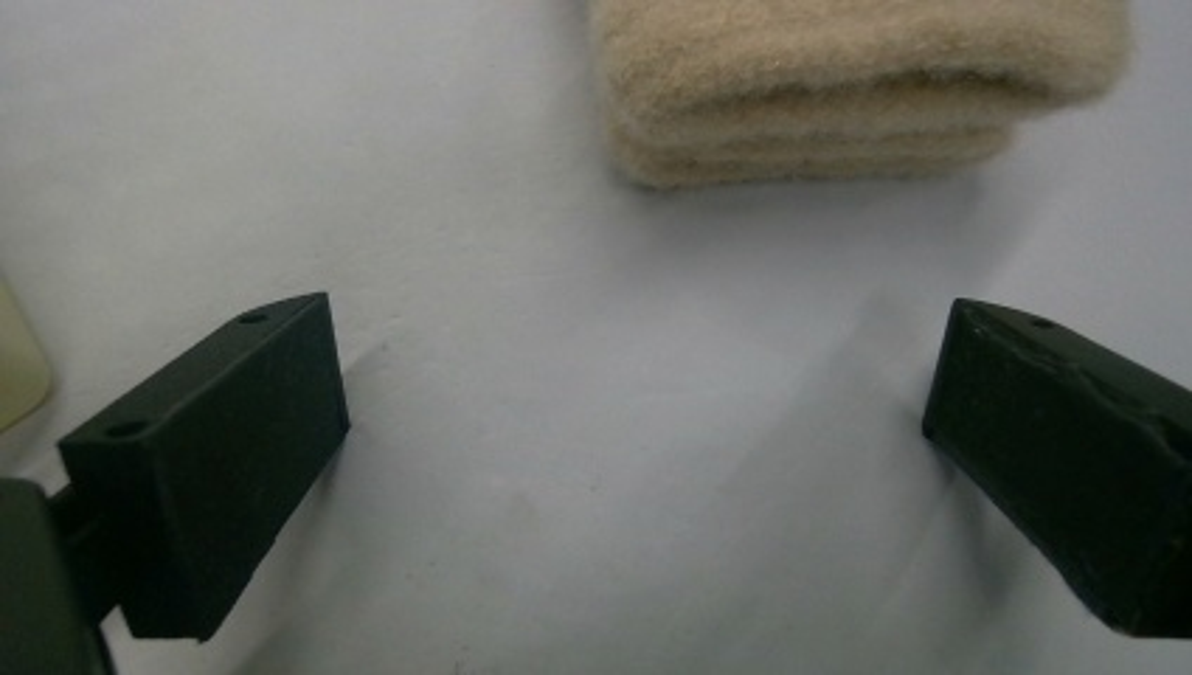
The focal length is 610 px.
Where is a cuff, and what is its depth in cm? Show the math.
Position in the image: (858, 85)
Endpoints: (603, 94), (1103, 94)
Size in the image = 1103 - 603 = 500 px
True size ~ 7.2 cm
Depth = focal length * true size / size in the image = 610 * 7.2 / 500 = 8.8 cm
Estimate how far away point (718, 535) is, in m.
0.090
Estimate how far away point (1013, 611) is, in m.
0.087
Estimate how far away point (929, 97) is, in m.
0.091
